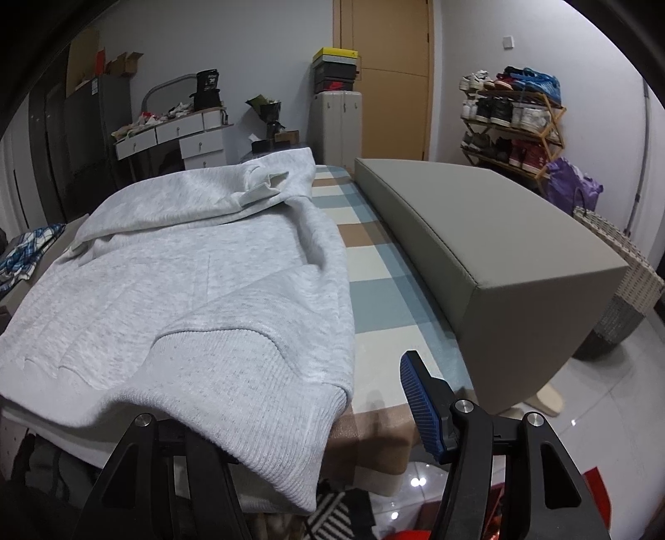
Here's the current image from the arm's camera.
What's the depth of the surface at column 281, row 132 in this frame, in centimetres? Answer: 175.0 centimetres
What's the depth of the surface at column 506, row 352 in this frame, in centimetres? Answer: 22.1 centimetres
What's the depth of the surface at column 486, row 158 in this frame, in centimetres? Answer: 117.5 centimetres
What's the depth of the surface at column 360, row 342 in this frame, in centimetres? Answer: 19.0 centimetres
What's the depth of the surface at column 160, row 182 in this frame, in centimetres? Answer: 38.3 centimetres
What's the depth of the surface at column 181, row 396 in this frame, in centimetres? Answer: 7.0 centimetres
